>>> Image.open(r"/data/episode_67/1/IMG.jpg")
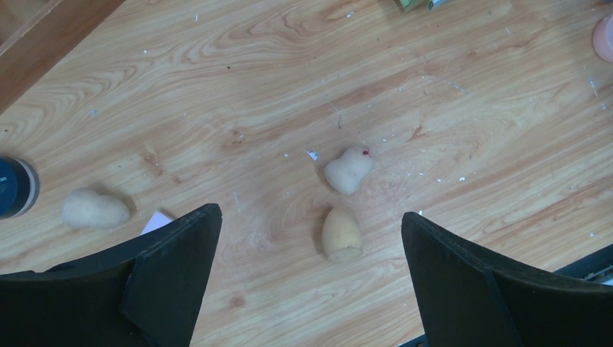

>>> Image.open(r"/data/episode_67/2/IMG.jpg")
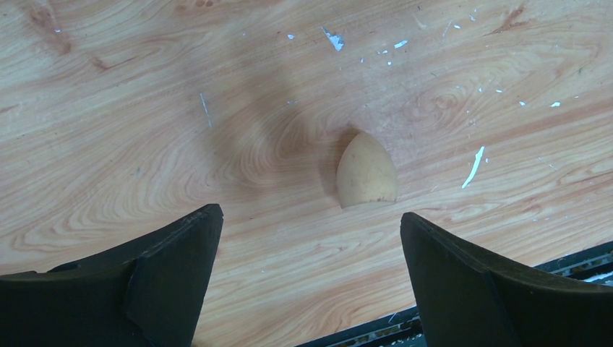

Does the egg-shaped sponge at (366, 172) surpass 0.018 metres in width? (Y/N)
Y
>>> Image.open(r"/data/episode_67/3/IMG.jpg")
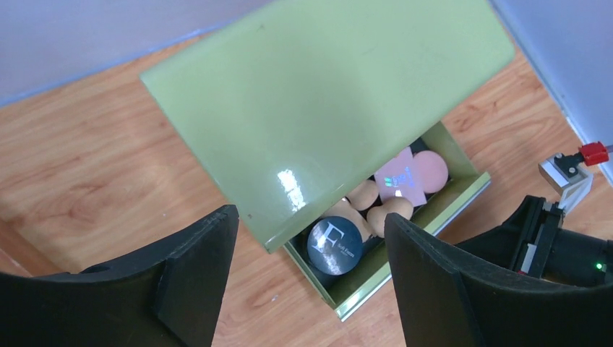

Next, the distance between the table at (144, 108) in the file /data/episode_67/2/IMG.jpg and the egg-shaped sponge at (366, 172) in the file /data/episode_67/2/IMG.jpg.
0.145 metres
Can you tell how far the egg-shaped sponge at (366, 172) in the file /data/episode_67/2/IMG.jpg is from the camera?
0.189 metres
